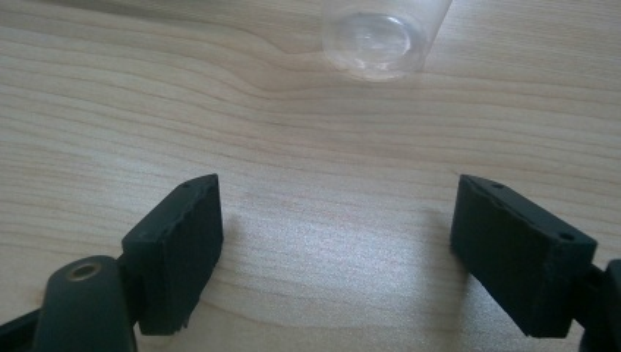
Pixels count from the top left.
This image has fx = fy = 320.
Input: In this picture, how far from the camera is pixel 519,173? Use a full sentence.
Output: The camera is separated from pixel 519,173 by 0.117 m.
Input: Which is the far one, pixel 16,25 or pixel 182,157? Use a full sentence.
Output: Measured from the camera, the farther of pixel 16,25 and pixel 182,157 is pixel 16,25.
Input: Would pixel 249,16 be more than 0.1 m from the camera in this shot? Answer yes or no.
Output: Yes.
